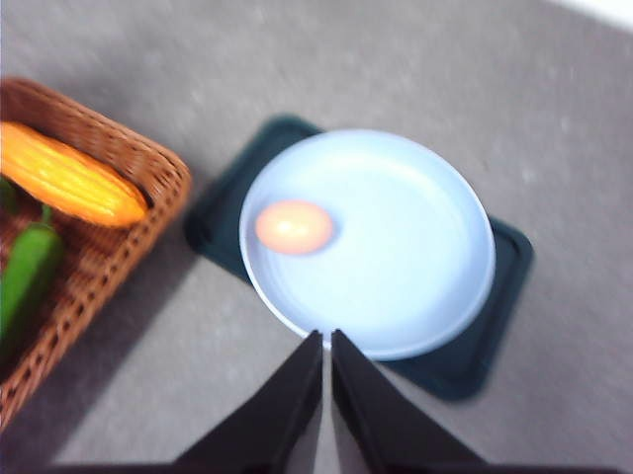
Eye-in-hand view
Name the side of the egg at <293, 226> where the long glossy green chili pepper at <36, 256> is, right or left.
Left
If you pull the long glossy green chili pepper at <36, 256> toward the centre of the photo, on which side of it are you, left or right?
Right
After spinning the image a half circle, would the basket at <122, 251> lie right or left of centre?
Right
